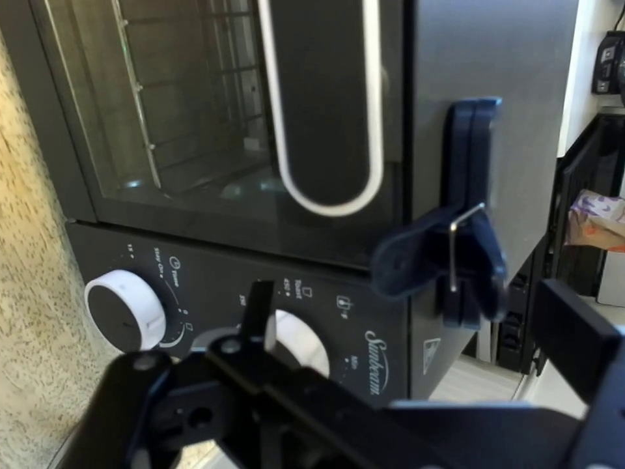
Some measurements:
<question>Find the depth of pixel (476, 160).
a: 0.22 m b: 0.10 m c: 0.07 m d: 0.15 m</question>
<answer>d</answer>
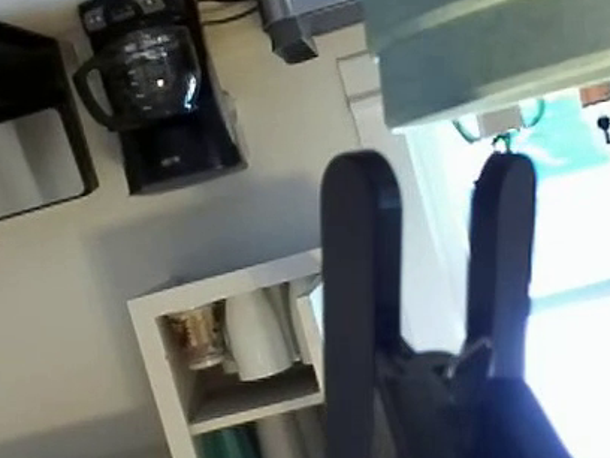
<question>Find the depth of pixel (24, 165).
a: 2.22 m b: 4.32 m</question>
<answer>a</answer>
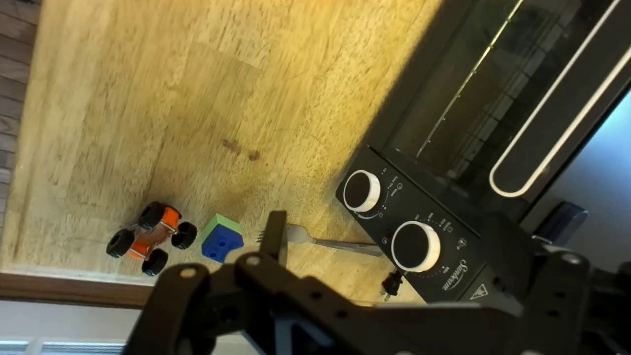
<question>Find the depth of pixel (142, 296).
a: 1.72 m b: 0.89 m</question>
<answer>a</answer>
